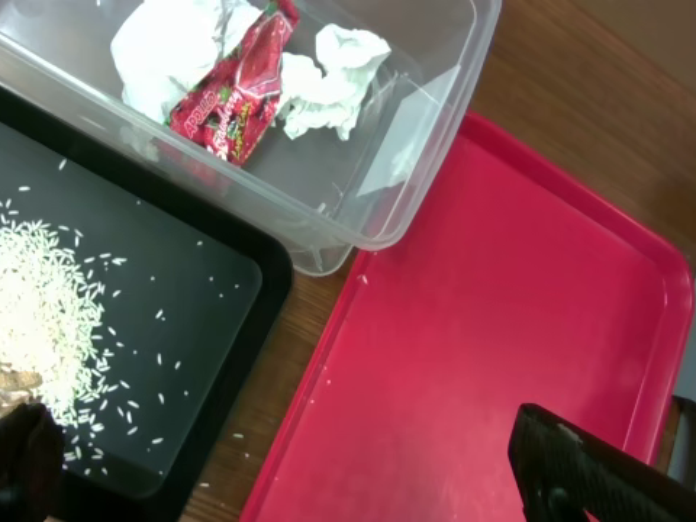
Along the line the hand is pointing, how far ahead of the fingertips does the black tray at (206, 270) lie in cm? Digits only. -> 20.4
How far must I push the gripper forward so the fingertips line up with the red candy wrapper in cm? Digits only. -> 23.9
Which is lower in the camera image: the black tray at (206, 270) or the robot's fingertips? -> the robot's fingertips
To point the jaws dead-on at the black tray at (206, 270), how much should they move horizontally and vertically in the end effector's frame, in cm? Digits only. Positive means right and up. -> -5.2, -6.8
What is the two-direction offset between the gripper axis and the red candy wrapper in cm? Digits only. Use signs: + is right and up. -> -4.1, 2.4
